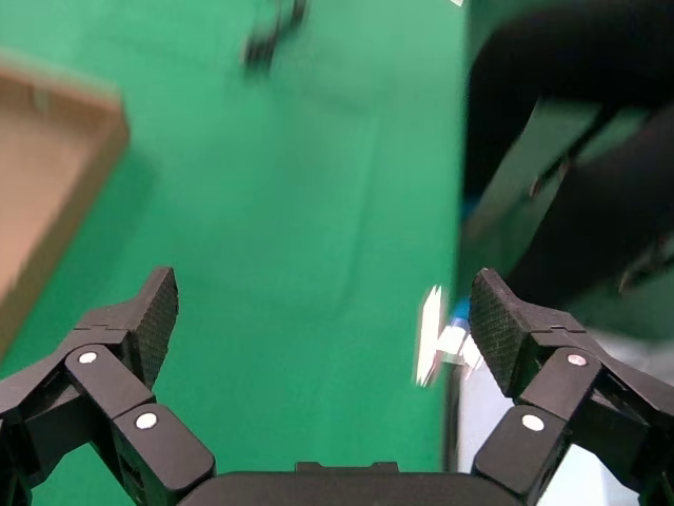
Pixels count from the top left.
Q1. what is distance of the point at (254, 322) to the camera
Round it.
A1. About 0.34 m

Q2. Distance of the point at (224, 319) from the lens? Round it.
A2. About 0.34 m

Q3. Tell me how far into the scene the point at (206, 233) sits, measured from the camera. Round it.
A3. About 0.37 m

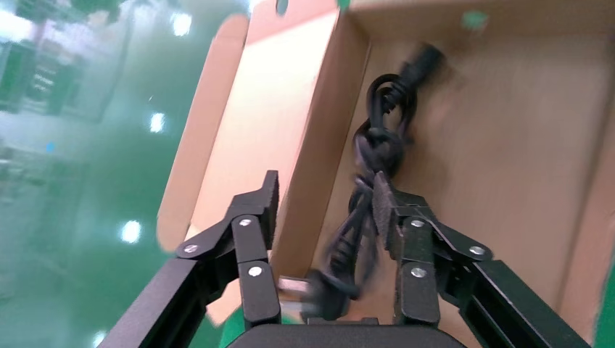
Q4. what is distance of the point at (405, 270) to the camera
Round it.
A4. About 0.09 m

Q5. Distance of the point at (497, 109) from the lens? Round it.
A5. About 0.20 m

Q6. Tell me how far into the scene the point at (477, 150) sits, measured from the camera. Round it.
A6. About 0.21 m

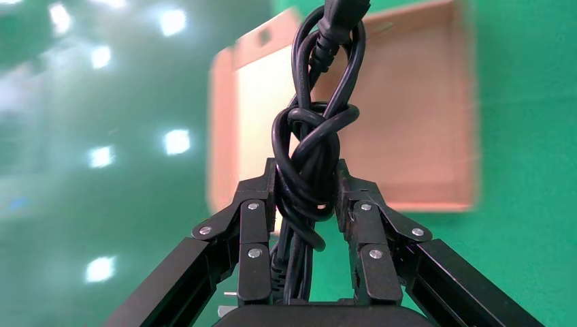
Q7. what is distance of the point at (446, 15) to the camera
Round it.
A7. About 0.33 m

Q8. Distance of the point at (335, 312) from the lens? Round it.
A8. About 0.07 m

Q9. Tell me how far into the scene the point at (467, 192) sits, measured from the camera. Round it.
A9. About 0.33 m

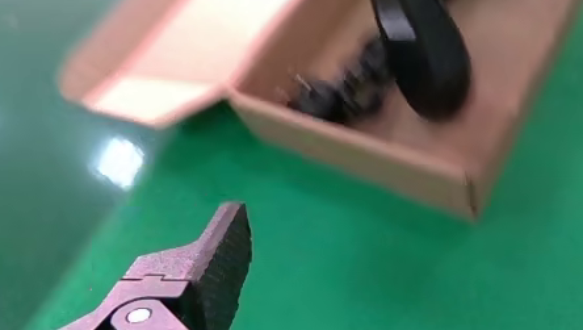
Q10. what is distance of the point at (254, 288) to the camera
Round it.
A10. About 0.34 m

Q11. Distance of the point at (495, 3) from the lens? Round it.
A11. About 0.38 m

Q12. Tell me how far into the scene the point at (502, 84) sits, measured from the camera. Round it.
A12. About 0.34 m

